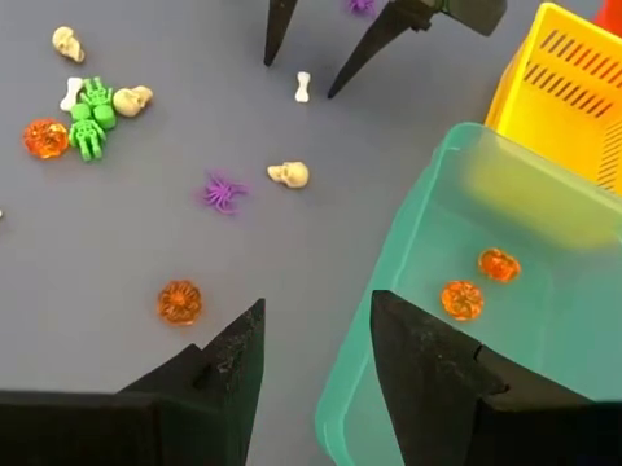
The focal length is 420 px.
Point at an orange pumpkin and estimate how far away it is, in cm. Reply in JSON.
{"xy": [179, 302], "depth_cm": 21.7}
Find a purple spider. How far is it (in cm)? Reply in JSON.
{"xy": [223, 194], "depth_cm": 25.1}
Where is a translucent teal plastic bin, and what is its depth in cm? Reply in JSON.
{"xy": [577, 311], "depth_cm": 25.2}
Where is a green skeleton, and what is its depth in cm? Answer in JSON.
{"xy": [90, 123], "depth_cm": 24.5}
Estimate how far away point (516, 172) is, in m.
0.24
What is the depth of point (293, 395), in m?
0.22
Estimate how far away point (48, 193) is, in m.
0.23
